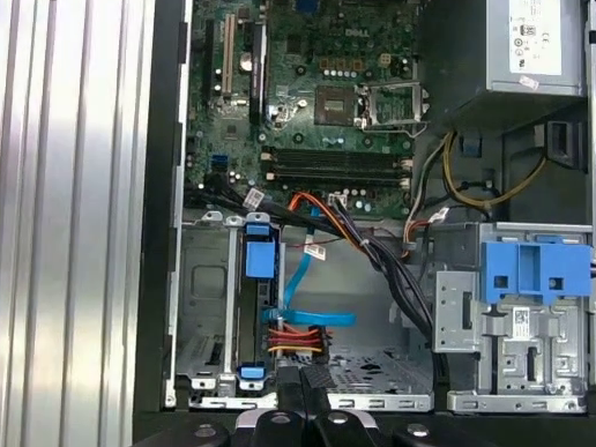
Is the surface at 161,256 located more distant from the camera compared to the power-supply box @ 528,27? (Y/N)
N
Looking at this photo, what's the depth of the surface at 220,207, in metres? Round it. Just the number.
0.46
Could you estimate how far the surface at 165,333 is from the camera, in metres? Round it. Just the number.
0.32
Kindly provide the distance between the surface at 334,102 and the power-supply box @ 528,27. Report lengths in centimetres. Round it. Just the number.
19
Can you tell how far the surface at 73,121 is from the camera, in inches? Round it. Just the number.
19
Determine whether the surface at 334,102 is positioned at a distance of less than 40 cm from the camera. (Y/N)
N
